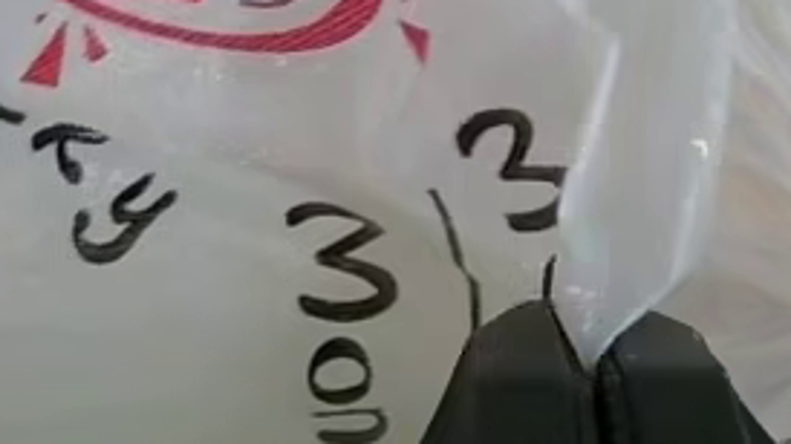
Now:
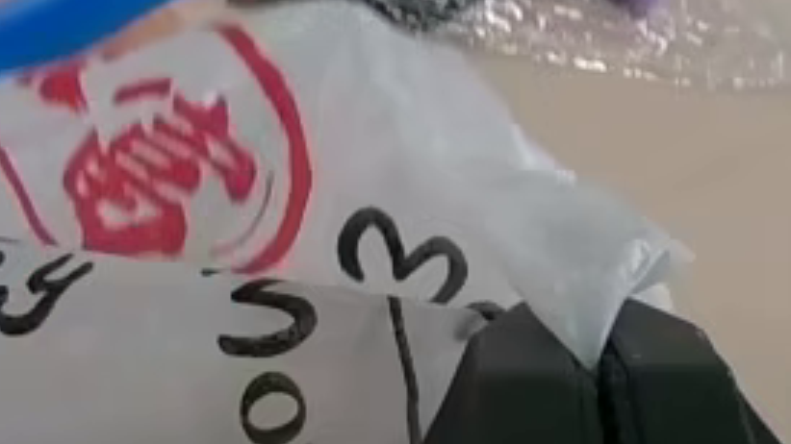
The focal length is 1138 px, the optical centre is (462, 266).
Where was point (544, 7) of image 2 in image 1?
out of view
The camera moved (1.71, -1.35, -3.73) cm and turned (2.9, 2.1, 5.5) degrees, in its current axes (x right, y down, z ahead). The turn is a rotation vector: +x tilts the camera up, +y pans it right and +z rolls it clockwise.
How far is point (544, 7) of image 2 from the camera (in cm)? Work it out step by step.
Same point in image 1: out of view, so can't triangulate
Depth by eye: about 50.5 cm
